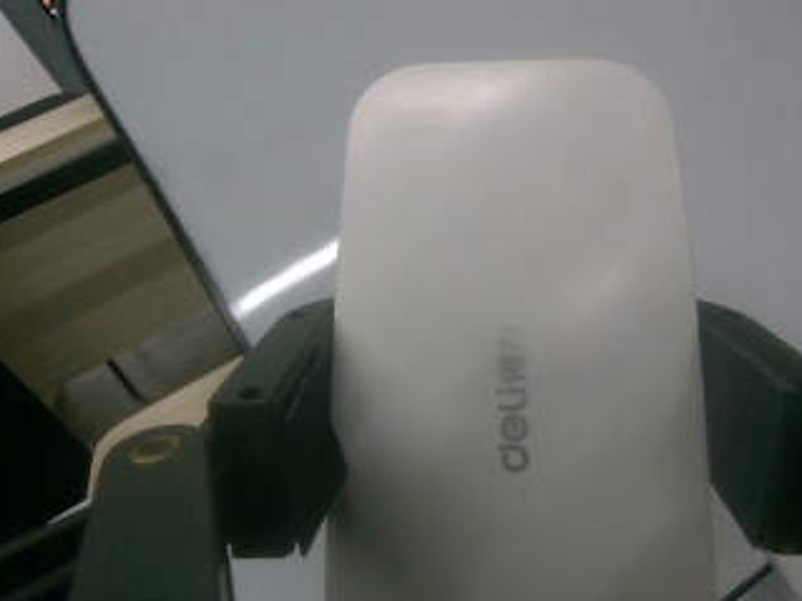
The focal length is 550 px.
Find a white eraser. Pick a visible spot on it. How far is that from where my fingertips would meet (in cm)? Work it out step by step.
Where the fingertips would meet: at (501, 338), depth ≈ 11.4 cm
White eraser: at (519, 388), depth ≈ 8.7 cm
Forward = object depth - fingertip depth = 8.7 - 11.4 = -2.7 cm
Right of the fingertips ≈ 0.1 cm
Down from the fingertips ≈ 0.6 cm
Total distance = √(forward² + right² + down²) = √((-2.7)² + 0.1² + 0.6²) = 2.8 cm
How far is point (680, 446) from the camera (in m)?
0.085
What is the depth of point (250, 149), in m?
0.180
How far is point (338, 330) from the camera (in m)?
0.092
